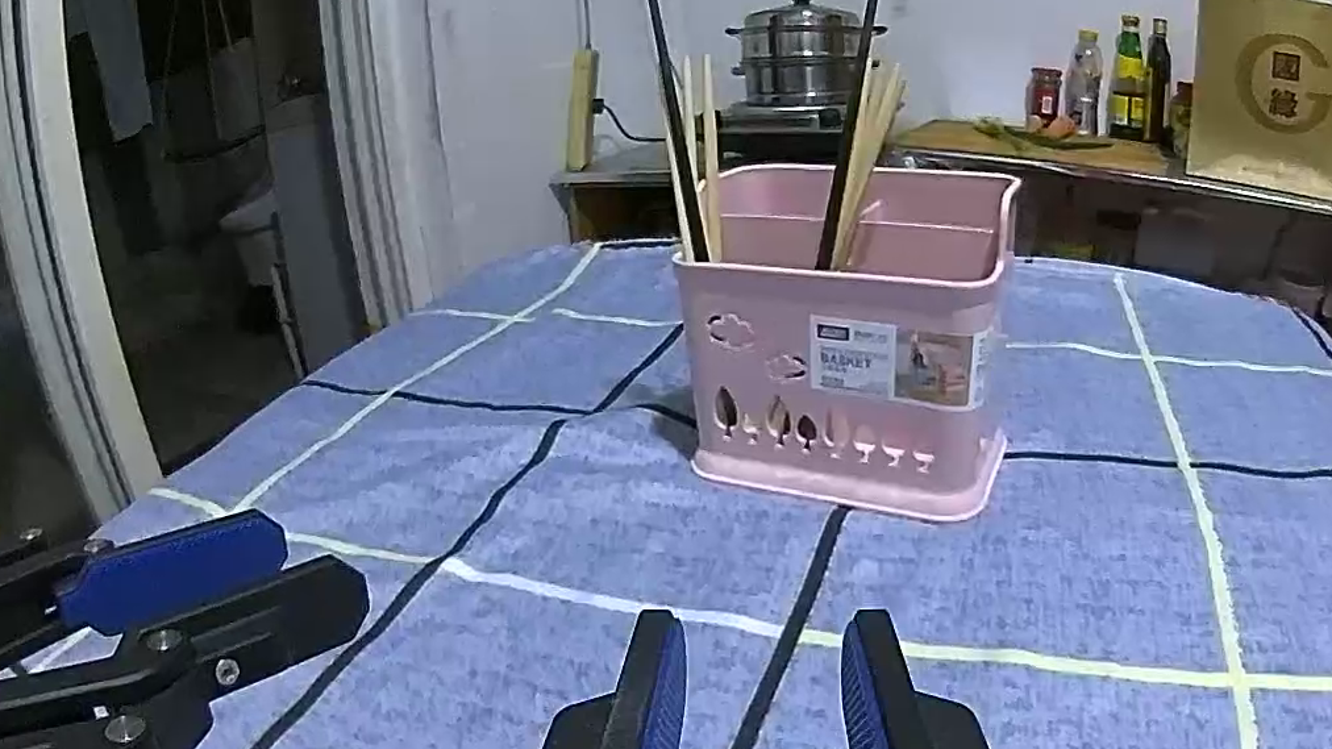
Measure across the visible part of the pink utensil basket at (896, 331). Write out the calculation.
True size: about 14.0 cm
Edges: (686, 332), (994, 348)
Size in the image = sqrt((994 - 686)^2 + (348 - 332)^2) = 308 px
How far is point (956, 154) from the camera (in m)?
1.186
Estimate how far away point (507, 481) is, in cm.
40.0
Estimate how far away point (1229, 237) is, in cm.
136.4
